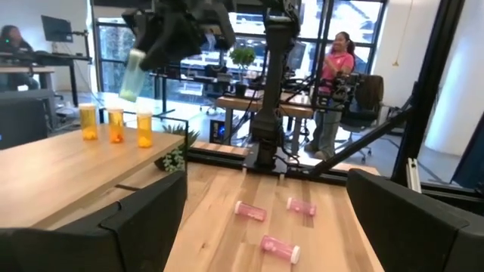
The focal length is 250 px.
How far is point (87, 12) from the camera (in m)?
4.378
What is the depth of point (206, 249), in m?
0.403
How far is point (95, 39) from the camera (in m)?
4.624
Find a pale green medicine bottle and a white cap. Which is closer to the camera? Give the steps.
Pale green medicine bottle: at (133, 79), depth ≈ 30.4 cm
White cap: at (296, 251), depth ≈ 38.6 cm
Comparison: 30.4 < 38.6
Closer: pale green medicine bottle
